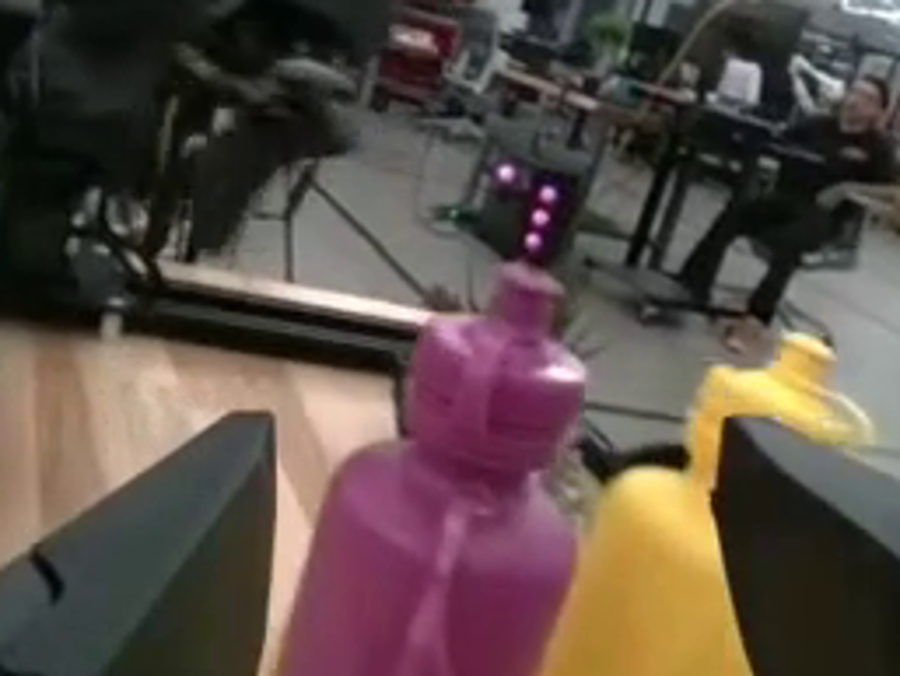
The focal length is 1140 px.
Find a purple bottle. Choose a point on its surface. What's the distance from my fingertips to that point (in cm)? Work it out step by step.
Where the fingertips would meet: at (499, 464), depth ≈ 10.9 cm
Purple bottle: at (439, 572), depth ≈ 28.7 cm
Ahead = object depth − fingertip depth = 28.7 − 10.9 = 17.8 cm
Right of the fingertips ≈ 0.2 cm
Down from the fingertips ≈ 5.8 cm
Distance = √(ahead² + right² + down²) = √(17.8² + 0.2² + 5.8²) = 18.7 cm
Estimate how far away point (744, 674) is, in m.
0.325
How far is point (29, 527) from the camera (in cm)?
49.5
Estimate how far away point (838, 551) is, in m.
0.082
